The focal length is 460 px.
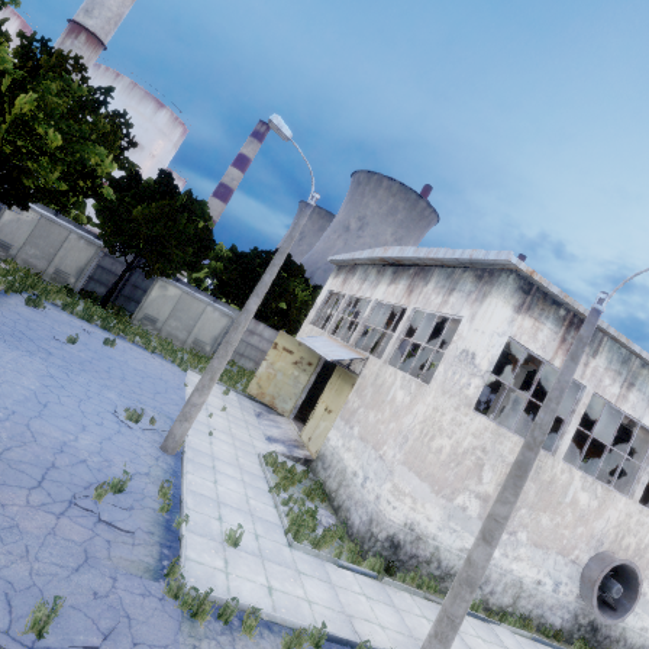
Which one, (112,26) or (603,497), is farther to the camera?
(112,26)

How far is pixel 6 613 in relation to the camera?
261 inches

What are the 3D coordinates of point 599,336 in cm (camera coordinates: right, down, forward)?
(946, 38, 1561)

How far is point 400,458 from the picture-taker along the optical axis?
14.9 m

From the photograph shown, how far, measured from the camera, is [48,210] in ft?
101

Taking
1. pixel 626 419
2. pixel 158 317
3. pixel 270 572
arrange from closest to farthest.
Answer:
pixel 270 572 < pixel 626 419 < pixel 158 317

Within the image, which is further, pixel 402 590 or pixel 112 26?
pixel 112 26

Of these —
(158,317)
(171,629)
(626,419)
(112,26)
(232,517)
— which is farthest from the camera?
(112,26)

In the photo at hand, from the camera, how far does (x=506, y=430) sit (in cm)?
1499

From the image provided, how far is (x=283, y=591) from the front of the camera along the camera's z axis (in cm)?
1057

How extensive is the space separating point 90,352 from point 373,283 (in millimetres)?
13402

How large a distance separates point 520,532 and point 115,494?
12479 mm

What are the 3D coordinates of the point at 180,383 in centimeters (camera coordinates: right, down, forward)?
(-670, 265, 2245)

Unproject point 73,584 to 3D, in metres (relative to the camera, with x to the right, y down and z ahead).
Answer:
(-3.83, 3.95, 7.71)

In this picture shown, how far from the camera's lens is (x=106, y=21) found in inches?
2696

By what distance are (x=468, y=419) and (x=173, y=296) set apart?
21512 millimetres

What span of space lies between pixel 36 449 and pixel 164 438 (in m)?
4.67

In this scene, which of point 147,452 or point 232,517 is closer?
point 232,517

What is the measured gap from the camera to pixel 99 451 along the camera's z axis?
12.1 m

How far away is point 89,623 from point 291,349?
1930 cm

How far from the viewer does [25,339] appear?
16.9 meters

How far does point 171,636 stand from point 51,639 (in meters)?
1.79

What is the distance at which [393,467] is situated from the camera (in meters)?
15.1
